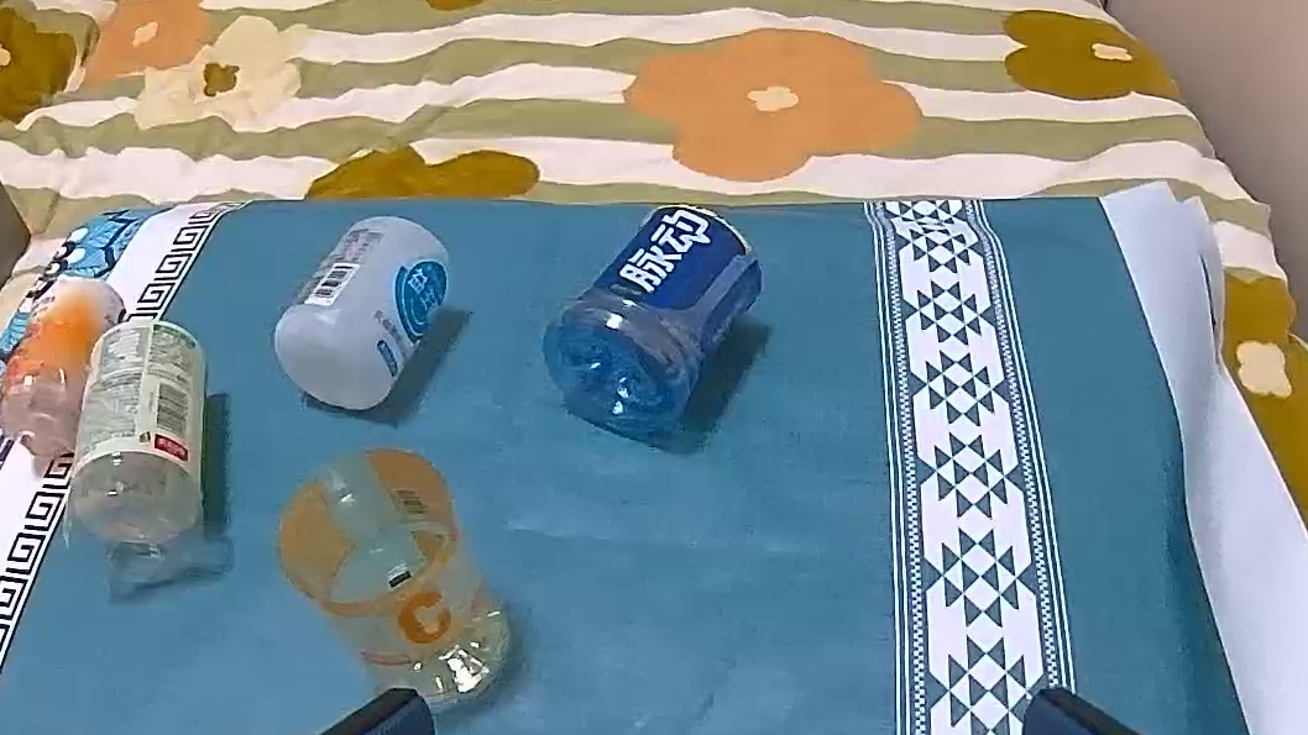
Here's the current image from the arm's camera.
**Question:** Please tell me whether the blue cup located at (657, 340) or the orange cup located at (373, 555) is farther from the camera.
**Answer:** It's the blue cup.

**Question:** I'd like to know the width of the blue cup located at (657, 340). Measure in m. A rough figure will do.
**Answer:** I'd estimate 0.06 m.

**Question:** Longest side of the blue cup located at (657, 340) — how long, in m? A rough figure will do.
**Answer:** I make the blue cup located at (657, 340) about 0.10 m.

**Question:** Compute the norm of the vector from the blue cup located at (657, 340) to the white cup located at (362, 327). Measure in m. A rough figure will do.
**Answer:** Looks like 0.13 m.

